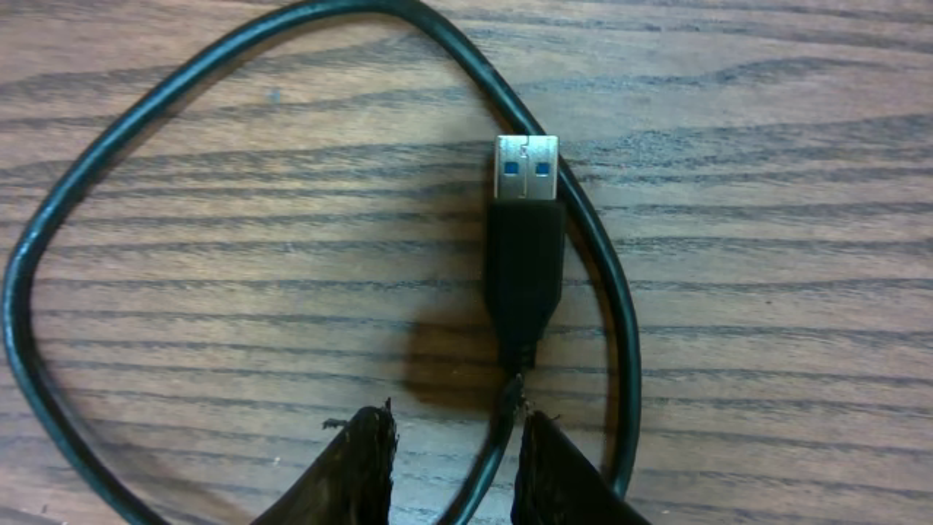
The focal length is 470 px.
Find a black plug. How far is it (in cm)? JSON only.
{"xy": [526, 216], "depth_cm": 9.6}
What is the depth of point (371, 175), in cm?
11.0
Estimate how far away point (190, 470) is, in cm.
11.9
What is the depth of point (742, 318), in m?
0.104
